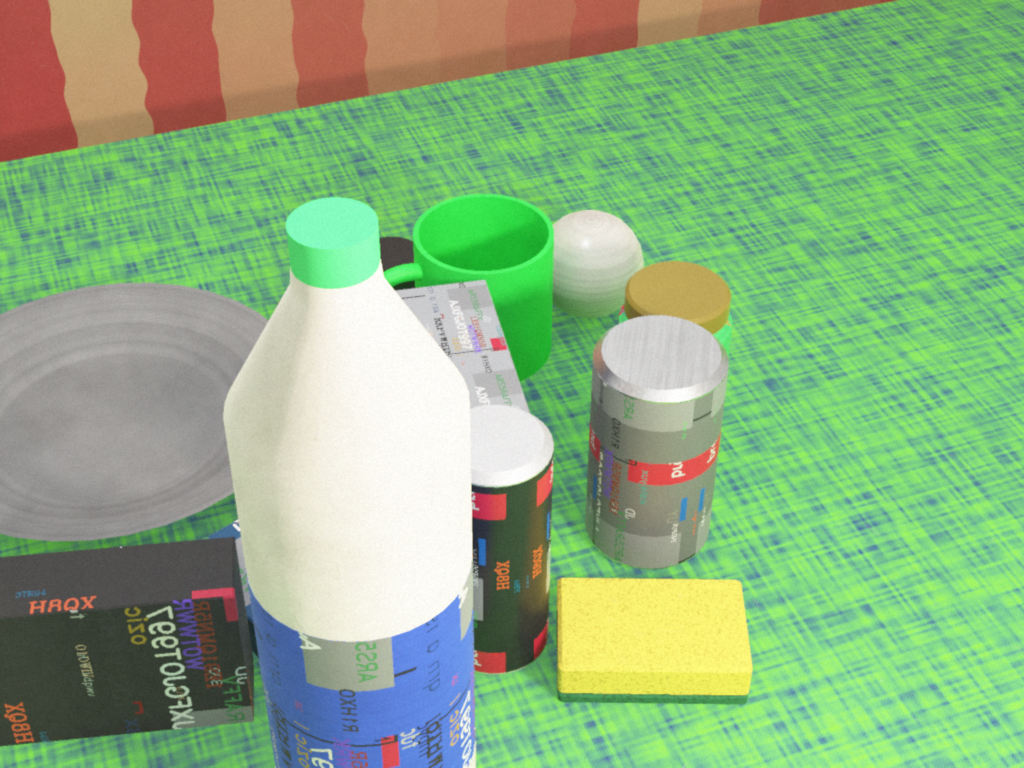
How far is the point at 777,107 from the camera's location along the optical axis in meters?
1.189

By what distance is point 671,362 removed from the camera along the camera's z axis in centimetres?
76.4

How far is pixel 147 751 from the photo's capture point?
0.736 m

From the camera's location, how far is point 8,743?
73.7cm

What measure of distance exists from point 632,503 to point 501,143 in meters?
0.430

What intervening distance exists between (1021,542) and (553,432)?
0.261m

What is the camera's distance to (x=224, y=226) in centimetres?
106.5

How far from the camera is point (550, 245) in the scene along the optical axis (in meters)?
0.906

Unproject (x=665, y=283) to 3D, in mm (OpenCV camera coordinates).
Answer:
(82, -54, 846)

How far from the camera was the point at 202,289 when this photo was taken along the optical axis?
1011mm

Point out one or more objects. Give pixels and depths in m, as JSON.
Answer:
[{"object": "bottle", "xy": [355, 512], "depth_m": 0.544}, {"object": "sponge", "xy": [652, 641], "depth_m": 0.755}]

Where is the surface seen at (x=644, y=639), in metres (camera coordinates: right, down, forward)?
(0.063, 0.122, 0.756)

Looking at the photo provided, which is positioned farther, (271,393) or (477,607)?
(477,607)

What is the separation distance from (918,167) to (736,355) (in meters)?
0.262

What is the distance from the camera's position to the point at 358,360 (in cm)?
52.8

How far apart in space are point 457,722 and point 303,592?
11.3 cm

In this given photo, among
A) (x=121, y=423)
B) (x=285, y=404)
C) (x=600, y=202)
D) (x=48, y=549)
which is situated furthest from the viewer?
(x=600, y=202)

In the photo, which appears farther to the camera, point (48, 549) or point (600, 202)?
point (600, 202)
